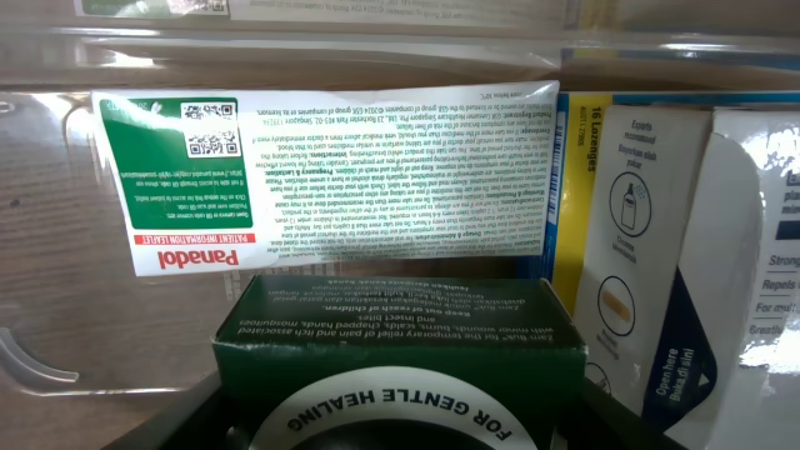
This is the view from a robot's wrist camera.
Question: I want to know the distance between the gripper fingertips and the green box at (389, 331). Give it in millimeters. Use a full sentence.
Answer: The green box at (389, 331) is located 32 millimeters from the end effector's fingertips.

